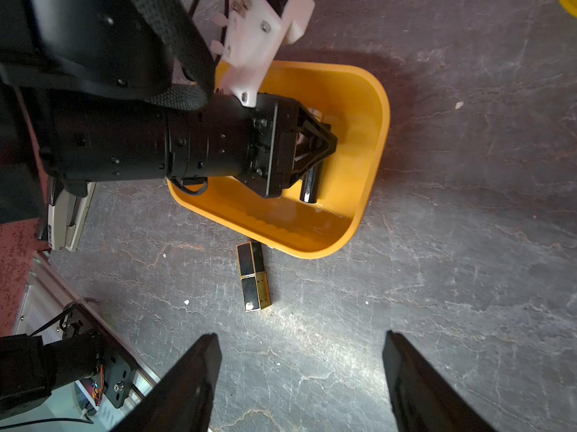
- the spot at column 57, row 388 rearward offset from the grey table @ column 482, row 262 (m): 0.17
- lens-to-spot at column 569, row 337 distance (m): 0.18
- front-most of the spot at column 464, row 122, the spot at column 11, row 31: spot at column 11, row 31
